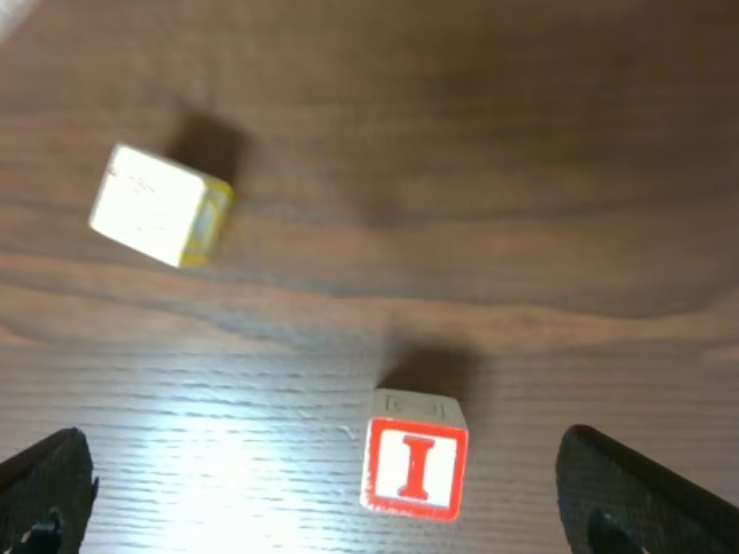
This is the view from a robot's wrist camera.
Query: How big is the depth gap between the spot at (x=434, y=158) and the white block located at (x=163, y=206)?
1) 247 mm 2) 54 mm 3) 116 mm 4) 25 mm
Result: 4
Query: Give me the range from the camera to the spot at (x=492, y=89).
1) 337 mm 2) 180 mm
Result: 2
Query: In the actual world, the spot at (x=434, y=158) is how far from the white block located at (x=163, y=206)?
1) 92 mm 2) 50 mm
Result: 1
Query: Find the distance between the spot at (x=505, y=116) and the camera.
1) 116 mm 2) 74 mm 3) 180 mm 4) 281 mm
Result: 3
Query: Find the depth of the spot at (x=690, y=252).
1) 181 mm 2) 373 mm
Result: 1
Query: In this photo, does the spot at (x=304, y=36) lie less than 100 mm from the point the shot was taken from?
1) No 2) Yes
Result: 1
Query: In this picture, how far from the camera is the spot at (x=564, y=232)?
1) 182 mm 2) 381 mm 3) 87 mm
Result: 1
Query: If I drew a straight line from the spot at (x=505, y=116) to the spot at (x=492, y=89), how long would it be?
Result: 10 mm
